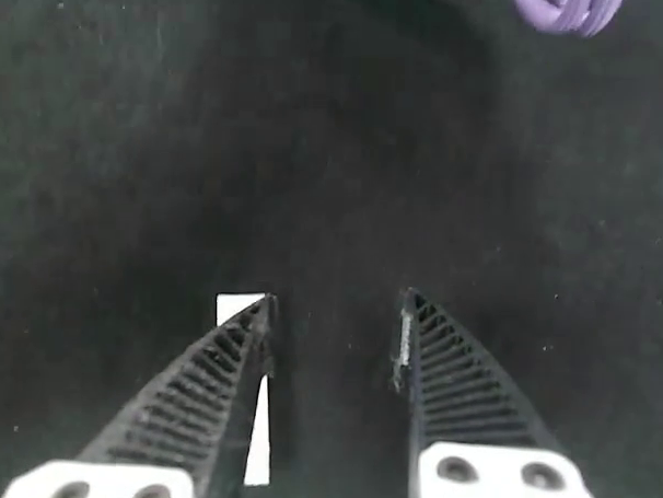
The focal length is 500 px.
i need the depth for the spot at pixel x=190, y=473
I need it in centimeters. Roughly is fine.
8cm
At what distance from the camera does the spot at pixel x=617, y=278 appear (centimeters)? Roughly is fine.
20cm
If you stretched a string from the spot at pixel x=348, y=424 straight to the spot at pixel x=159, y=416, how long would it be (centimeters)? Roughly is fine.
10cm
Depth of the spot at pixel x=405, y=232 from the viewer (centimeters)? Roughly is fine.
19cm
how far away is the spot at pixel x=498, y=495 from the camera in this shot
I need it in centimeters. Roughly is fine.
7cm
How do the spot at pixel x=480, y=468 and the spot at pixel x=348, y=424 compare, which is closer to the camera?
the spot at pixel x=480, y=468
